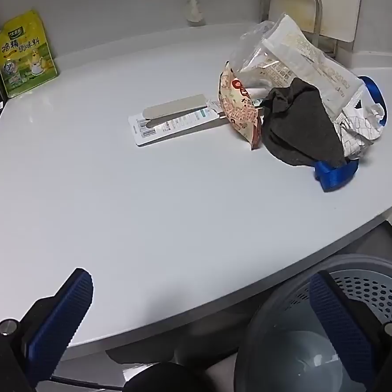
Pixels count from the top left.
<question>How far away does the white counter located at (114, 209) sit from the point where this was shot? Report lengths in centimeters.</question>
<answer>25.0 cm.</answer>
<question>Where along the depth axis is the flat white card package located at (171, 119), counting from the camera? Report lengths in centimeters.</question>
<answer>32.0 cm.</answer>
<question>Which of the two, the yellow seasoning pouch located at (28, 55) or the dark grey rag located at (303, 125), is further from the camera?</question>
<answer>The yellow seasoning pouch.</answer>
